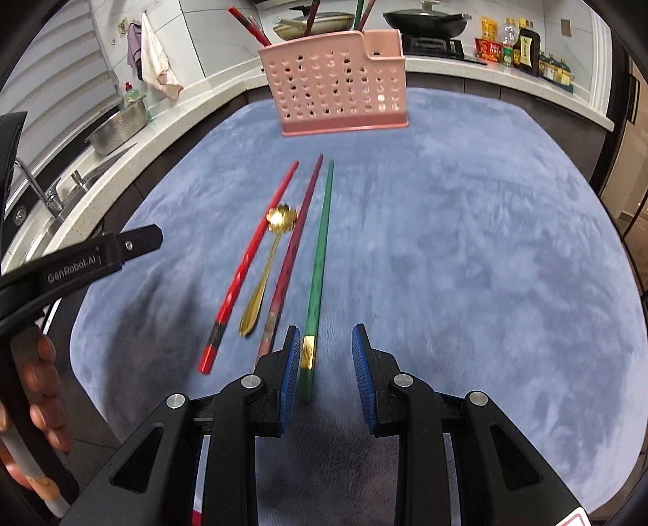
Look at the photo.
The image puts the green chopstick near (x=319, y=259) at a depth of nineteen centimetres.
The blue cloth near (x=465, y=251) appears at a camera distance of seventeen centimetres.
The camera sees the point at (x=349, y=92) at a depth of twenty-six centimetres.
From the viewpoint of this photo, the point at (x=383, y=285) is seventeen centimetres away.
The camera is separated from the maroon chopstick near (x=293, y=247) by twenty centimetres.
